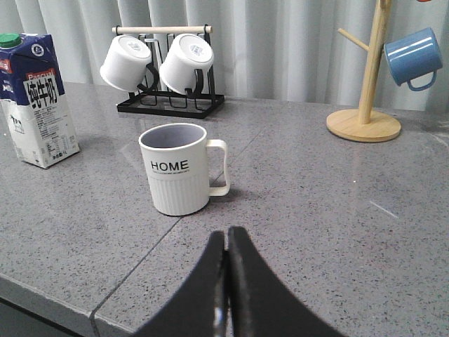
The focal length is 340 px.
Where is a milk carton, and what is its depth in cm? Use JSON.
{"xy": [35, 108], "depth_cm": 53.0}
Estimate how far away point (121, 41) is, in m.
0.712
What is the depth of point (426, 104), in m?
0.736
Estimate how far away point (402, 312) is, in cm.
30.1
